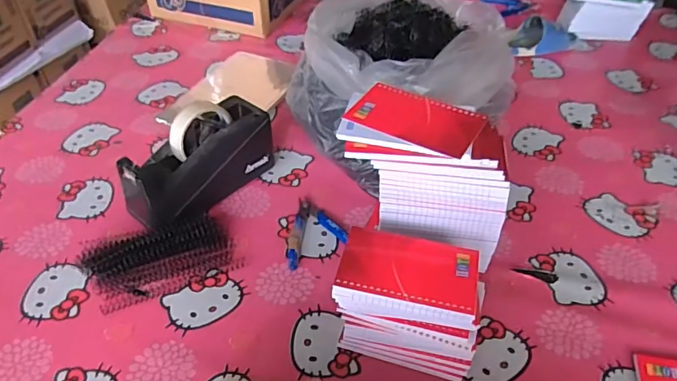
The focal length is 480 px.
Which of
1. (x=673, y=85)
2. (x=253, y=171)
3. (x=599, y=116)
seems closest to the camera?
(x=253, y=171)

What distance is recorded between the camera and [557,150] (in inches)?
30.00

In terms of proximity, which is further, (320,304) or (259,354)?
(320,304)

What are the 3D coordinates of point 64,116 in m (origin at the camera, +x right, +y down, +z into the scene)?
(-0.467, -0.122, 0.835)

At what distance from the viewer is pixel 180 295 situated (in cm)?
55.0

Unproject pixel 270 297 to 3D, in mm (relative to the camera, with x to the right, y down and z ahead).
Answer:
(-79, 125, 547)

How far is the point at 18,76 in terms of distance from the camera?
2059mm

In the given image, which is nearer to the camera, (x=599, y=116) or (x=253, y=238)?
(x=253, y=238)

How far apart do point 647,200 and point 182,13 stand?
960 millimetres

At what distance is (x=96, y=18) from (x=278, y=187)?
235.6cm

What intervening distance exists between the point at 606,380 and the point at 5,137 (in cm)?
92.4

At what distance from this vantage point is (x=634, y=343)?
50.7 cm

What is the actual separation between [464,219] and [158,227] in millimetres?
366

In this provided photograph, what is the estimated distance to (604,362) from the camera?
49.0 centimetres

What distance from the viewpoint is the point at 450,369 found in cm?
47.1

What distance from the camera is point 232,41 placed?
3.491ft

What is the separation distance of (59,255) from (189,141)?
21.6 cm

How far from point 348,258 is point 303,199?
217 millimetres

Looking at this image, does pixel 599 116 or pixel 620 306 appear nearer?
pixel 620 306

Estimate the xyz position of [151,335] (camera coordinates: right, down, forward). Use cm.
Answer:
(-20.3, 15.8, 50.7)

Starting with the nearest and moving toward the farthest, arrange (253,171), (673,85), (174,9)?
(253,171), (673,85), (174,9)

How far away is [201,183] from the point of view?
0.63m

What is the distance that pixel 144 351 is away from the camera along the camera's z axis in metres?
0.49
